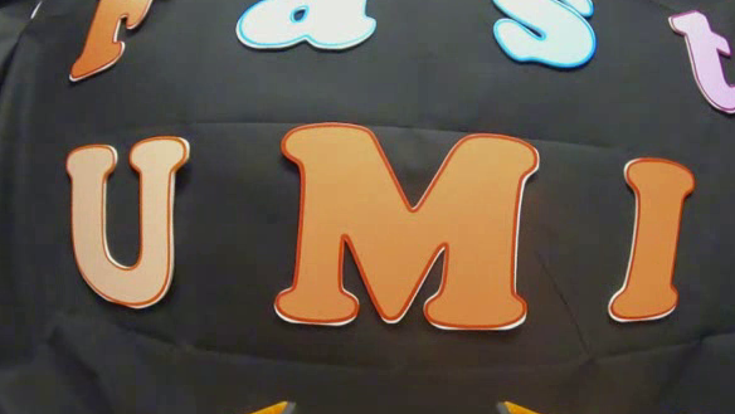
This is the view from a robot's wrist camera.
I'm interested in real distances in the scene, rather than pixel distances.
| distance between the spot at column 259, row 295 and the spot at column 365, row 399 | 24.5 cm. |
| the spot at column 546, row 237 observed depth | 55.7 cm. |
| range to the spot at column 653, row 14 | 57.0 cm. |
| measured depth of the spot at column 365, row 399 | 55.6 cm. |
| the spot at column 632, row 212 observed depth | 55.0 cm. |
| estimated depth of the spot at column 472, row 263 | 54.3 cm. |
